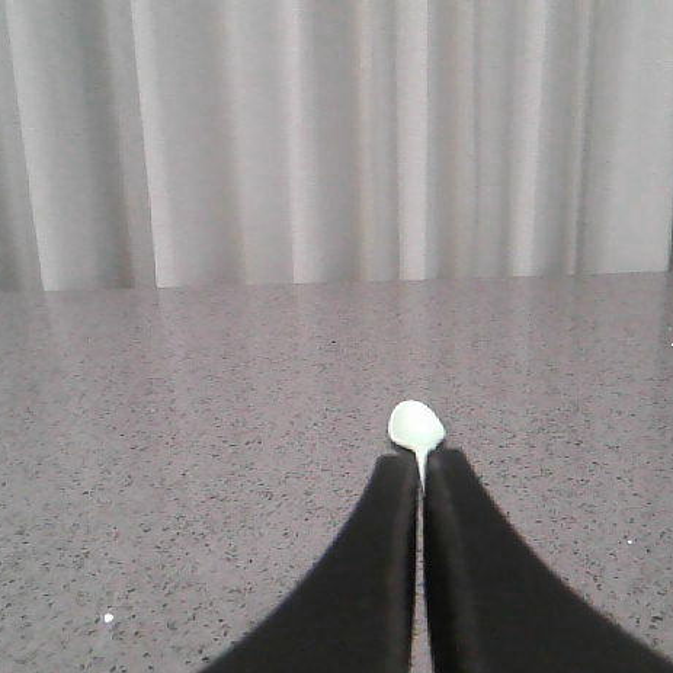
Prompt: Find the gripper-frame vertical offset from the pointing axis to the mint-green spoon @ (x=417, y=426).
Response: Down by 14.1 centimetres

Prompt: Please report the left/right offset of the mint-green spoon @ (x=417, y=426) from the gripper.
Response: Right by 0.5 centimetres

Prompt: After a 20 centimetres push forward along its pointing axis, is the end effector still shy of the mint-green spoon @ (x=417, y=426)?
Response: Yes

